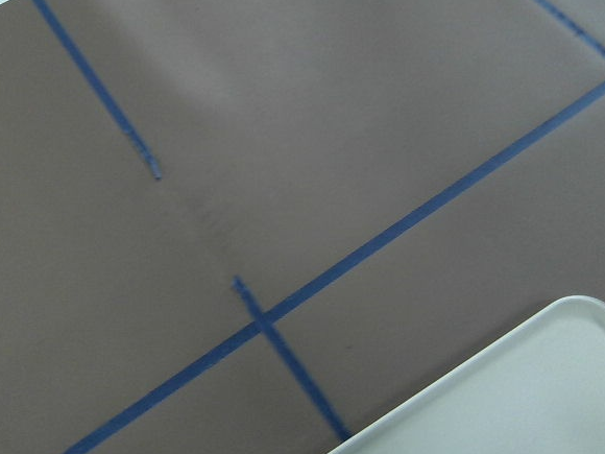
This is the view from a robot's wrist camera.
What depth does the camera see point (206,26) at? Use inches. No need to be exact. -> 18
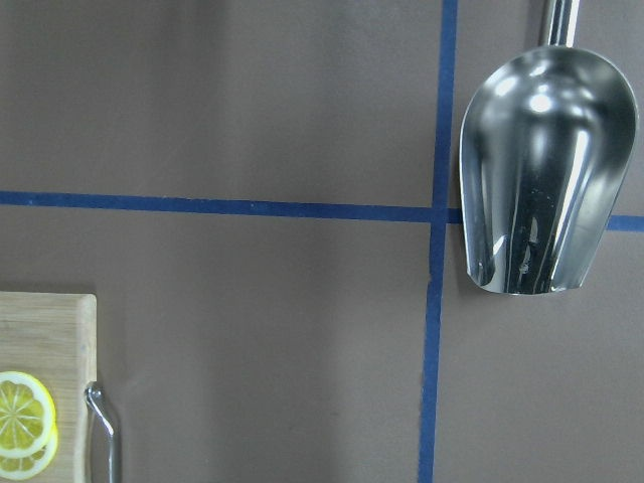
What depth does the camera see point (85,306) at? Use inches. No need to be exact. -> 13
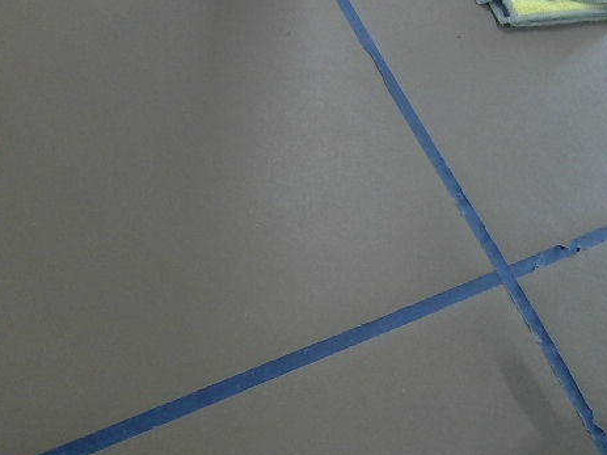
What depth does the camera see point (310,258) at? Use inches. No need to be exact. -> 15
